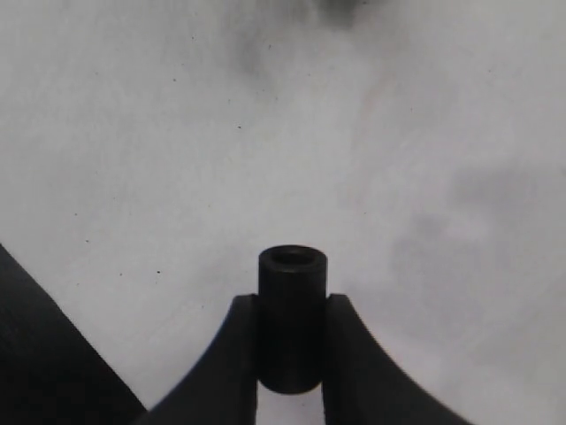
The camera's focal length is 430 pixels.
1. How far does pixel column 152, row 44 lie from the point of view of this shot? Tell me briefly.
Pixel column 152, row 44 is at a depth of 28.3 cm.
2. Where along the depth axis is pixel column 498, row 132, counting from the camera? Tell me briefly.
In camera coordinates, pixel column 498, row 132 has a depth of 28.5 cm.
3. How far does the camera sit from pixel column 125, row 320? Tell me briefly.
From the lens, pixel column 125, row 320 is about 27.8 cm away.
4. What distance separates pixel column 133, row 291 from the camera? Tell me briefly.
Pixel column 133, row 291 lies at roughly 27.9 cm from the camera.
5. How far does the camera sit from pixel column 10, row 96? Tell me briefly.
The z-distance from the camera to pixel column 10, row 96 is 28.1 cm.
6. Is the camera more than 21 cm away from pixel column 539, row 66? Reply YES or NO.
YES
7. what depth is pixel column 328, row 139 at
Tell me briefly.
From the lens, pixel column 328, row 139 is about 28.3 cm away.
